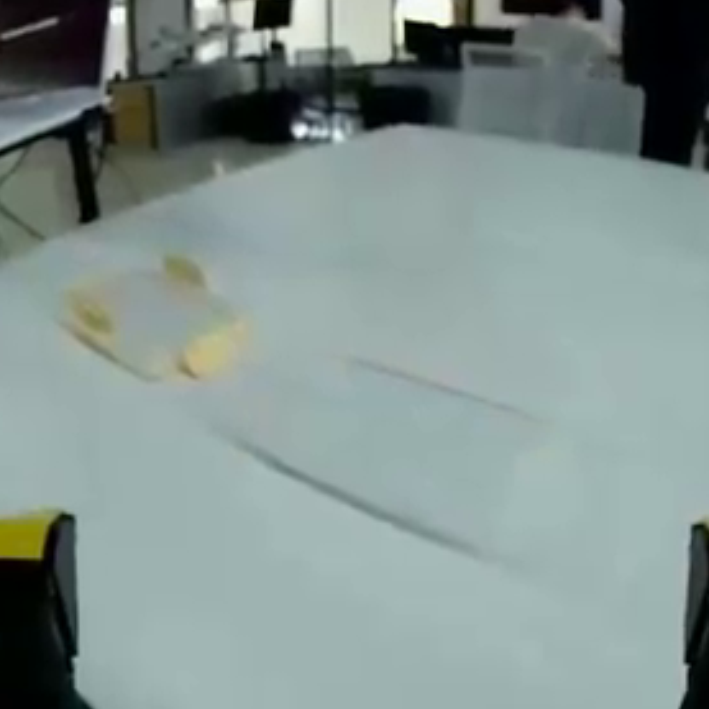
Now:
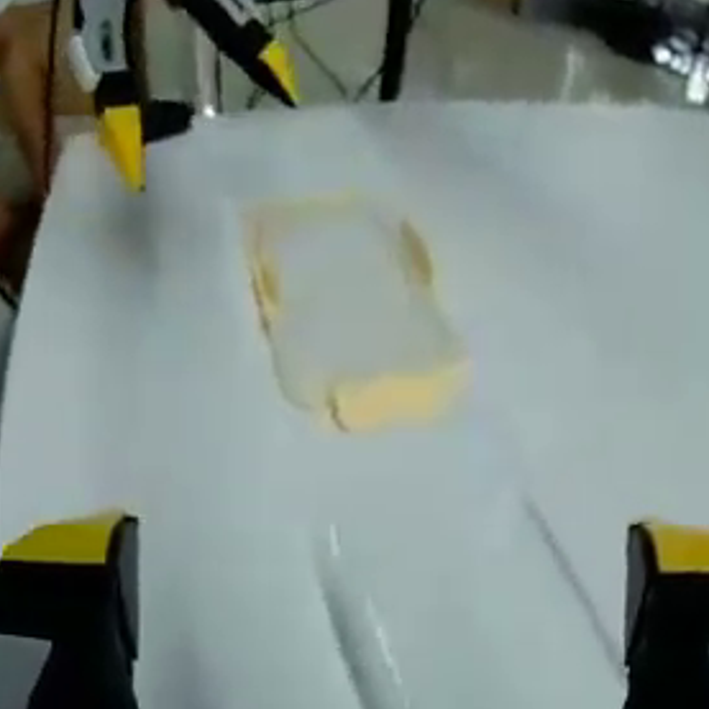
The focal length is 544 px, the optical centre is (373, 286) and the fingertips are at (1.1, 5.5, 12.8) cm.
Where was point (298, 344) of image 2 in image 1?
[135, 349]
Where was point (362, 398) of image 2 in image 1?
[202, 351]
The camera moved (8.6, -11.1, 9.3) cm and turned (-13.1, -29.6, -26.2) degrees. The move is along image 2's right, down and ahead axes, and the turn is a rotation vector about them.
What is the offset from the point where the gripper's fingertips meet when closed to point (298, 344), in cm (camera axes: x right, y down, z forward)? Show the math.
In image 1: (135, 349)
Lens distortion: significant, but it mostly cancels in the depth
With the camera's turn undone = (135, 349) rotated by (13.1, 29.6, 26.2) degrees = (446, 183)
Shift in y = 183 - 344 = -161 px
Pixels from centre = 183 - 286 = -103 px
Depth = (focal length * move down - pixels from centre * move ahead) / shift = (544 * (-11.1) - (-103) * 9.3) / (-161) = (-6038.4 - (-957.9)) / (-161) = -5080.5 / (-161) = 31.6 cm
Right of the camera = (x - centre x) * depth / focal length = (298 - 373) * 31.6 / 544 = -4.4 cm
Down from the camera = (y - centre y) * depth / focal length = (344 - 286) * 31.6 / 544 = 3.4 cm
Offset = (right, down, depth) - fingertips = (-4.4, 3.4, 31.6) - (1.1, 5.5, 12.8) = (-5.5, -2.1, 18.8) cm
Between the fingers? no
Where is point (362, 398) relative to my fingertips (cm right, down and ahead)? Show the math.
In image 1: (202, 351)
Lens distortion: small
With the camera's turn undone = (202, 351) rotated by (13.1, 29.6, 26.2) degrees = (499, 211)
Shift in y = 211 - 398 = -187 px
Pixels from centre = 211 - 286 = -75 px
Depth = (focal length * move down - pixels from centre * move ahead) / shift = (544 * (-11.1) - (-75) * 9.3) / (-187) = (-6038.4 - (-697.5)) / (-187) = -5340.9 / (-187) = 28.6 cm
Right of the camera = (x - centre x) * depth / focal length = (362 - 373) * 28.6 / 544 = -0.6 cm
Down from the camera = (y - centre y) * depth / focal length = (398 - 286) * 28.6 / 544 = 5.9 cm
Offset = (right, down, depth) - fingertips = (-0.6, 5.9, 28.6) - (1.1, 5.5, 12.8) = (-1.7, 0.4, 15.8) cm
Between the fingers? no
